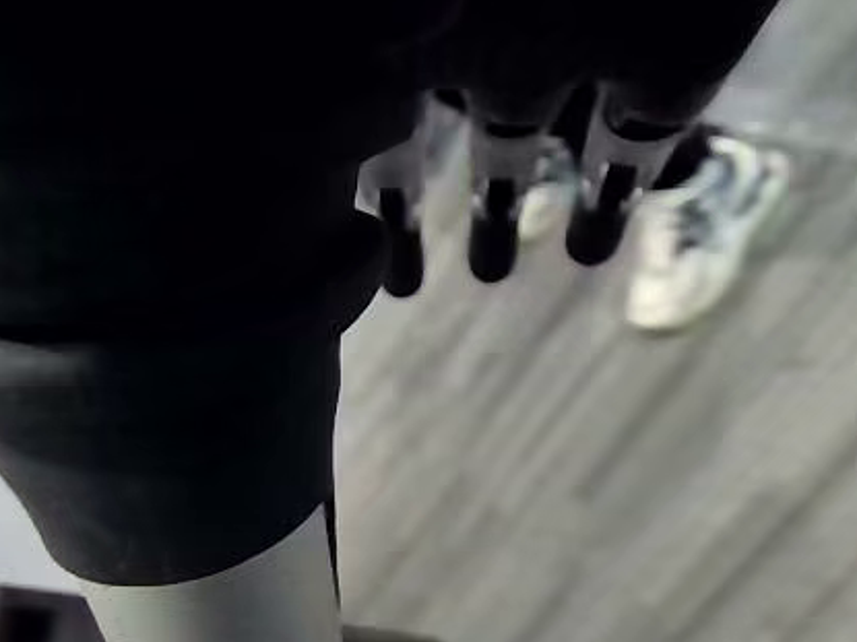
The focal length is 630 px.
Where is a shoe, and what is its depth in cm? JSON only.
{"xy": [699, 228], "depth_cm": 67.4}
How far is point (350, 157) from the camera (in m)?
0.063
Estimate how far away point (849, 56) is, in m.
0.676
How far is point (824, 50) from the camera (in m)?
0.701
